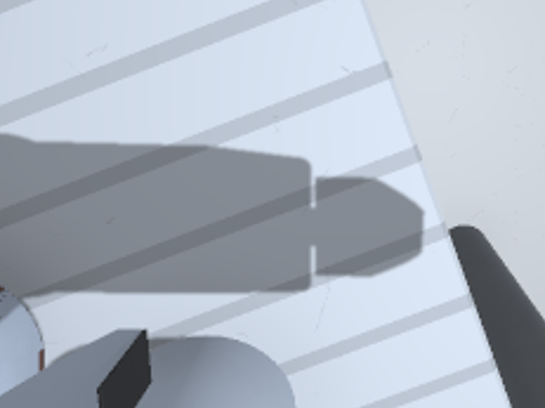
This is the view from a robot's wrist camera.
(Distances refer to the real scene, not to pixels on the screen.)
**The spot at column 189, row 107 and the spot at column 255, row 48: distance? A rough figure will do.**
Roughly 33 mm

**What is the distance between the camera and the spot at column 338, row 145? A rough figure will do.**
Roughly 223 mm

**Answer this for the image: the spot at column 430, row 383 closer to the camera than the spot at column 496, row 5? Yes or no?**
Yes

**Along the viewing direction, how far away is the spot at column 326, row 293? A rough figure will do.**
Roughly 241 mm

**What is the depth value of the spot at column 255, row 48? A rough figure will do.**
Roughly 217 mm

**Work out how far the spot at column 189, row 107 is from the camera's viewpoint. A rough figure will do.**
Roughly 226 mm

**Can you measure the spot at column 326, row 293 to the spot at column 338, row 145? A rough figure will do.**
Roughly 63 mm

